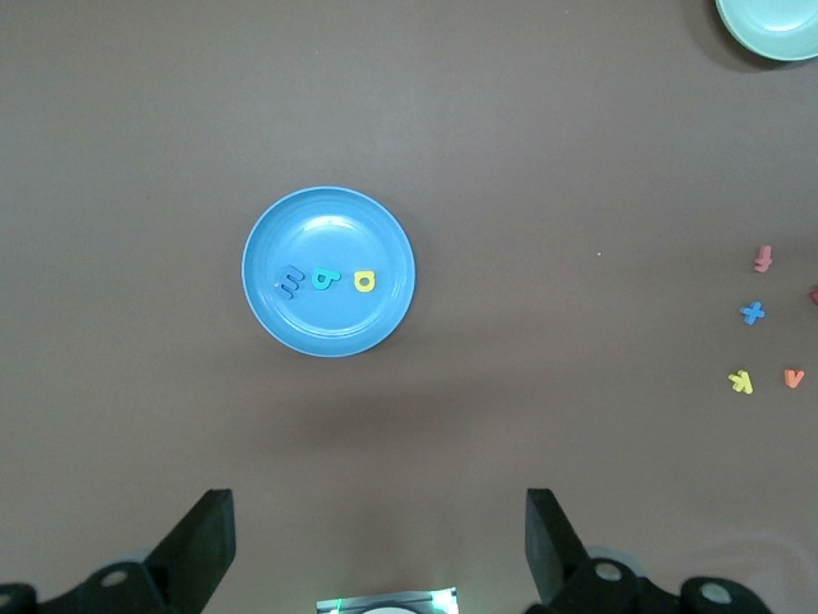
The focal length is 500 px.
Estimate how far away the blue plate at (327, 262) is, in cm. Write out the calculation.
Physical size ≈ 19.7 cm
Opposite edges: (243, 271), (414, 271)
Size in the image = 414 − 243 = 171 px
Depth = focal length × physical size / size in the image = 500 × 19.7 / 171 = 57.6 cm
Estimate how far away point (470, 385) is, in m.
0.635
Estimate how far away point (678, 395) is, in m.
0.658
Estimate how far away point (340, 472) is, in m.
0.645
